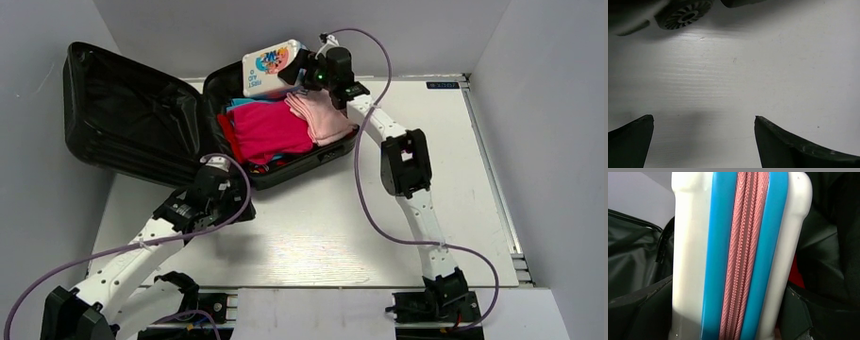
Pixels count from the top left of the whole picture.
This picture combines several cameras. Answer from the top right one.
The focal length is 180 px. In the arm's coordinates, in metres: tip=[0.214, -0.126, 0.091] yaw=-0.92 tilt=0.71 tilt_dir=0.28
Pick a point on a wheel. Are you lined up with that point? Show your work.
Wheel: pixel (686, 12)
Going straight down, the gripper lands at: (686, 96)
Error right in the picture ≈ -0.008 m
Error up in the picture ≈ 0.083 m
Picture right, in the arm's axes = (cos(yaw), sin(yaw)) = (cos(-0.92), sin(-0.92)) = (0.606, -0.796)
Picture up, in the arm's axes = (-sin(yaw), cos(yaw)) = (0.796, 0.606)
Move = error right × picture right + error up × picture up = -0.008 × (0.606, -0.796) + 0.083 × (0.796, 0.606) = (0.061, 0.057) m
Goal = tip + move = (0.214, -0.126) + (0.061, 0.057) = (0.275, -0.069) m
Length of the move = √(0.061² + 0.057²) = 0.083 m
Lined up (within 0.02 m)? 0.083 ≥ 0.02, so no
